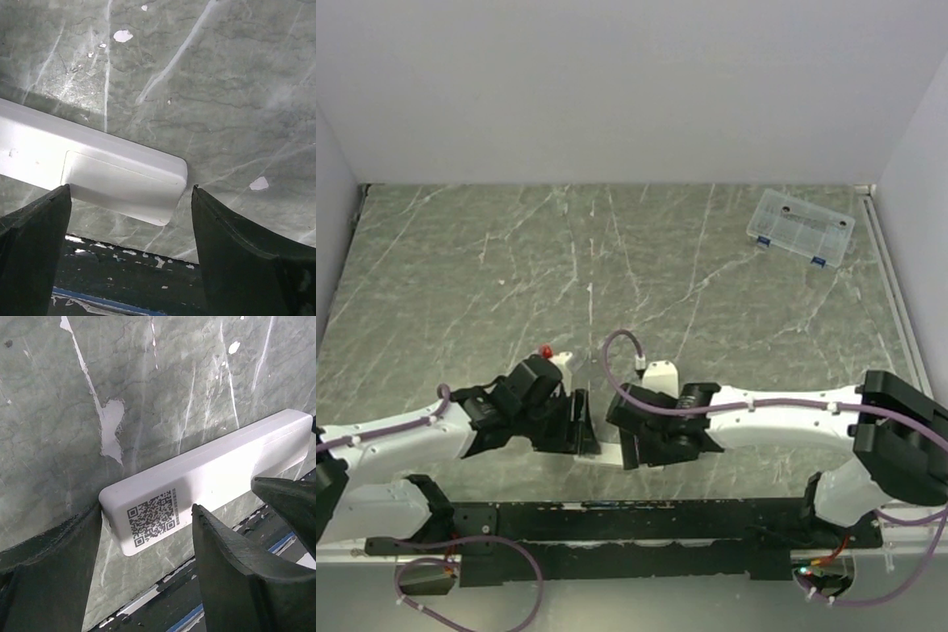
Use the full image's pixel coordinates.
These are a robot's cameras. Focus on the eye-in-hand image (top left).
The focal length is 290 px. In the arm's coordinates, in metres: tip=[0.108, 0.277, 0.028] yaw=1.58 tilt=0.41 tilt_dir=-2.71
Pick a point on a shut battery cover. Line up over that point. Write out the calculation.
Shut battery cover: pixel (120, 173)
Going straight down, the gripper lands at: (129, 192)
Offset right in the picture ≈ -0.005 m
Offset up in the picture ≈ 0.012 m
Picture right, in the arm's axes = (cos(yaw), sin(yaw)) = (cos(1.58), sin(1.58)) = (-0.009, 1.000)
Picture up, in the arm's axes = (-sin(yaw), cos(yaw)) = (-1.000, -0.009)
Move = offset right * picture right + offset up * picture up = -0.005 * (-0.009, 1.000) + 0.012 * (-1.000, -0.009) = (-0.012, -0.005) m
Goal = tip + move = (0.108, 0.277) + (-0.012, -0.005) = (0.096, 0.272) m
Distance to move = sqrt((-0.012)^2 + (-0.005)^2) = 0.013 m
Lined up already (within 0.02 m)? 0.013 < 0.02, so yes
